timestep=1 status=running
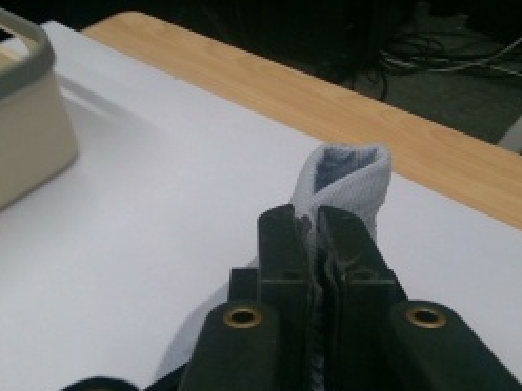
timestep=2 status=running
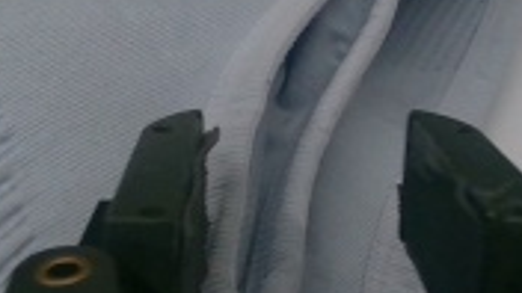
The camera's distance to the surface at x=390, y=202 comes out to 18.0 cm.
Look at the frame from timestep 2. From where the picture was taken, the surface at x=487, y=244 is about 7.4 cm away.
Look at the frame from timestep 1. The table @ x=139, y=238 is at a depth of 28.7 cm.
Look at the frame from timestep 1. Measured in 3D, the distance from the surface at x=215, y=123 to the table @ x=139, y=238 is 12.4 cm.
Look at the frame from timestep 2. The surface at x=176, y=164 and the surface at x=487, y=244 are 4.0 cm apart.
